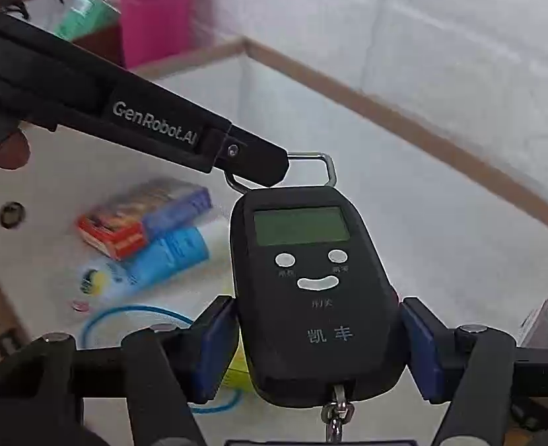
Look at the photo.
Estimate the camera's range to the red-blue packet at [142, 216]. Estimated at 0.342 meters.
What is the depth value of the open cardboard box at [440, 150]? Close to 0.305 meters.
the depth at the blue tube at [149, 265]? I'd say 0.331 meters.
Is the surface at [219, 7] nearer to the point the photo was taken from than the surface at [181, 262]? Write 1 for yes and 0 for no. 0
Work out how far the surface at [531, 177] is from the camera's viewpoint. The camera is 0.274 meters from the surface at [531, 177].
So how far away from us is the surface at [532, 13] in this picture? It's roughly 0.227 meters from the lens.
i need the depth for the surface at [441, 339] 0.101 meters.
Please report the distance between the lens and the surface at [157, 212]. Looks like 0.347 meters.
